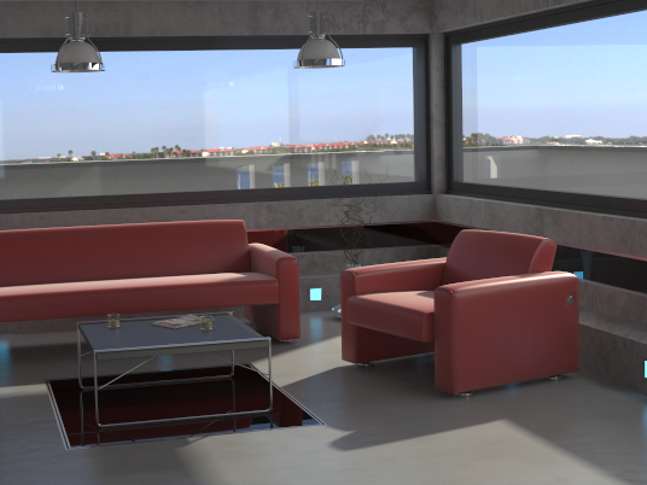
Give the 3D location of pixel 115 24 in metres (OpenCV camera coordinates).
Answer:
(-1.79, -1.88, 9.04)

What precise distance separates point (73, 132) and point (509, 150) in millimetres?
3734

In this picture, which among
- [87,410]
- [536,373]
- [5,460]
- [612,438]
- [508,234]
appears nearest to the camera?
[5,460]

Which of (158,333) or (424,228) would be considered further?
(424,228)

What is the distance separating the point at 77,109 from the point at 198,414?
3937 mm

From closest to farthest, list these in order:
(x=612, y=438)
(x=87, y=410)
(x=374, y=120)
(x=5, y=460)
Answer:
(x=5, y=460) → (x=612, y=438) → (x=87, y=410) → (x=374, y=120)

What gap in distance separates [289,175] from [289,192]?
0.16 m

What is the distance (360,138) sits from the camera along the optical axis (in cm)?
1002

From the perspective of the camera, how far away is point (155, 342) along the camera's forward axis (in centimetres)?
614

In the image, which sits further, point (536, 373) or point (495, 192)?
point (495, 192)

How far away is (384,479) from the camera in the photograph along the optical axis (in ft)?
16.5

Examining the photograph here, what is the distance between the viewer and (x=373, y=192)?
10.0 metres

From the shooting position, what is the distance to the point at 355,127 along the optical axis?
32.8ft

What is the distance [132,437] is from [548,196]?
4.15 m

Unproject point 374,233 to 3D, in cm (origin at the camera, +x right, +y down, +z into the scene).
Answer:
(47, -9, 999)

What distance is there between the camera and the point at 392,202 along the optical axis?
10020 mm

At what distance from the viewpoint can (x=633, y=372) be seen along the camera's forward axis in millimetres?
6690

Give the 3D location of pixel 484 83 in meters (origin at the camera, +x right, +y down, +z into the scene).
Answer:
(1.40, -1.39, 9.49)

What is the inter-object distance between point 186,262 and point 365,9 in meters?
2.98

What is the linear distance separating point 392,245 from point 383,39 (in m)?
1.91

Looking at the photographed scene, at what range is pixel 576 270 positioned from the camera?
7.94 meters

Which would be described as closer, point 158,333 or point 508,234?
point 158,333

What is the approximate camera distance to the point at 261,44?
957 cm
